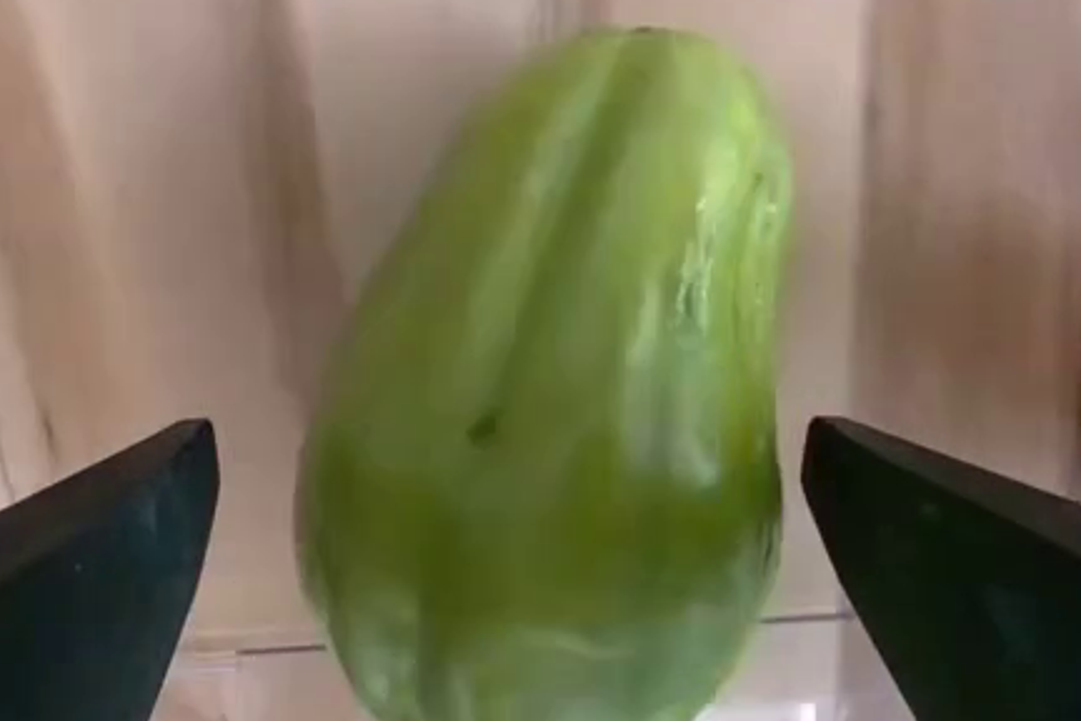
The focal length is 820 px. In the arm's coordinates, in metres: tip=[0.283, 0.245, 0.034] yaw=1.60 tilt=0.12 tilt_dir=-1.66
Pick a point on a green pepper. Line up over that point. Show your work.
Green pepper: pixel (549, 364)
Spot straight below the gripper: (528, 456)
Error right in the picture ≈ 0.002 m
Error up in the picture ≈ 0.018 m
Picture right, in the arm's axes = (cos(yaw), sin(yaw)) = (cos(1.60), sin(1.60)) = (-0.029, 1.000)
Picture up, in the arm's axes = (-sin(yaw), cos(yaw)) = (-1.000, -0.029)
Move = error right * picture right + error up * picture up = 0.002 * (-0.029, 1.000) + 0.018 * (-1.000, -0.029) = (-0.018, 0.001) m
Goal = tip + move = (0.283, 0.245) + (-0.018, 0.001) = (0.265, 0.246) m
Distance to move = sqrt((-0.018)^2 + 0.001^2) = 0.018 m
Lined up to begin with (within 0.02 m)? 0.018 < 0.02, so yes
